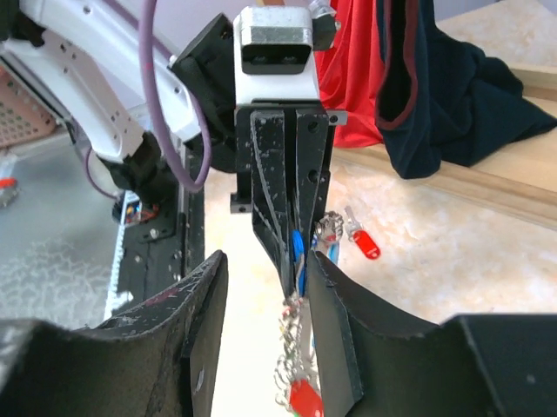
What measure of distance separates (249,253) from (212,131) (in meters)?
0.242

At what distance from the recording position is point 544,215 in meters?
0.414

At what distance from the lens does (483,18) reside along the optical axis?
67.2cm

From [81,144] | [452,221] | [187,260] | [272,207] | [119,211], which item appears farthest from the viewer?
[81,144]

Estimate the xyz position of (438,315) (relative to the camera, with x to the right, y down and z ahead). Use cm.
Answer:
(19.2, 12.6, 40.6)

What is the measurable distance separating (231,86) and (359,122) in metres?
0.271

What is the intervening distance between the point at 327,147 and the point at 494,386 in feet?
0.776

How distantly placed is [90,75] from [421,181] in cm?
46.2

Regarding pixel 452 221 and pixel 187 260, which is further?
pixel 187 260

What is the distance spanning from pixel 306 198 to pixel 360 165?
352 millimetres

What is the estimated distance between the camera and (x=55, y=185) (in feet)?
2.471

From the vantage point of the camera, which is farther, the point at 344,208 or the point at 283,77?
the point at 344,208

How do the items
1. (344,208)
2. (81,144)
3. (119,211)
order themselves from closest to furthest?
(344,208)
(119,211)
(81,144)

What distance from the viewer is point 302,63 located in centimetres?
21.9

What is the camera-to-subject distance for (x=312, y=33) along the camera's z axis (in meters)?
0.194

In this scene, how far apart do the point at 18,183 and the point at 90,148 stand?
0.199 metres

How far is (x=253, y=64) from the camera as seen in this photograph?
0.717 ft

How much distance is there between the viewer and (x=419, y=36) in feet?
1.020

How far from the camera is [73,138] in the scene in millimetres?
823

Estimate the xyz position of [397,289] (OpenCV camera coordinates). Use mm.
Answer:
(153, 101, 436)

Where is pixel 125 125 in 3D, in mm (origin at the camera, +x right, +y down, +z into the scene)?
(-218, -123, 484)

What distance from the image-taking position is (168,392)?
2.66 inches

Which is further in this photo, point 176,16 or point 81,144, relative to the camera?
point 81,144
